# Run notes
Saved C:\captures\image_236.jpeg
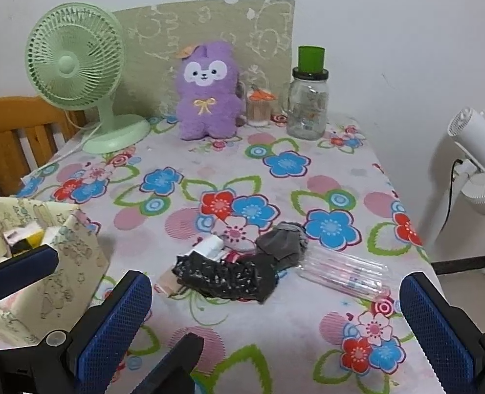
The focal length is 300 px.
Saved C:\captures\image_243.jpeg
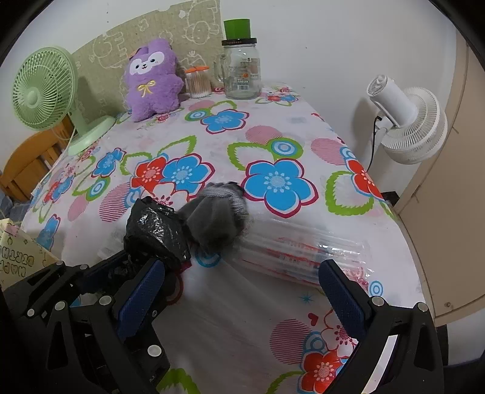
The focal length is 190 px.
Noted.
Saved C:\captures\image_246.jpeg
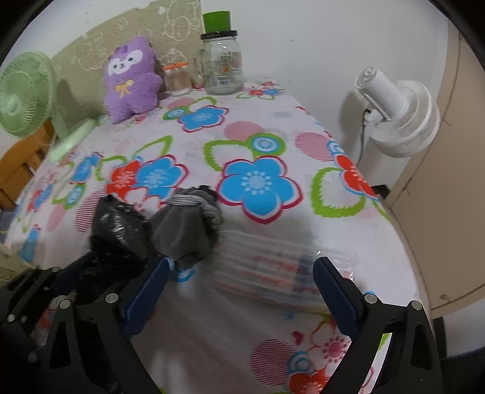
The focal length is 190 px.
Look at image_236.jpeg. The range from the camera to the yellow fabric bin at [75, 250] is 11.3 inches.
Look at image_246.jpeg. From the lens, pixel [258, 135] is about 9.1 inches away.
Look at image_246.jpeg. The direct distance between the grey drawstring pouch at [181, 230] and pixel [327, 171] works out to 6.3 inches.
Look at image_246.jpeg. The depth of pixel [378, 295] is 4.2 inches.
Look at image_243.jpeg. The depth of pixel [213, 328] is 4.6 inches.
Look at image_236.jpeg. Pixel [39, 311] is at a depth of 8.7 inches.
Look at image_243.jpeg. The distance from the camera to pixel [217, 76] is 15.2 inches.
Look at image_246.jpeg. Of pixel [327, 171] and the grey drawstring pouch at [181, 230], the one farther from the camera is pixel [327, 171].
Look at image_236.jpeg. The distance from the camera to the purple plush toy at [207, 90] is 23.1 inches.
